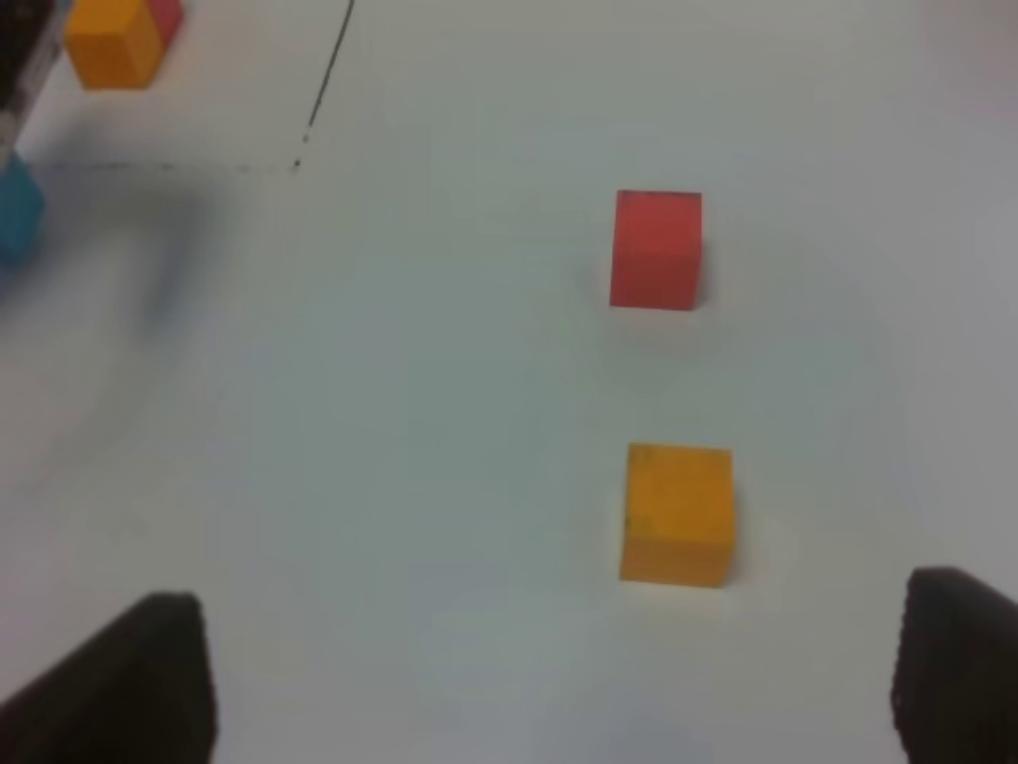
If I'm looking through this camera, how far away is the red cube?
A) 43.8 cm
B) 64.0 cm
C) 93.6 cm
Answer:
A
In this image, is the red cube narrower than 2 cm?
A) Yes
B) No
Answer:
B
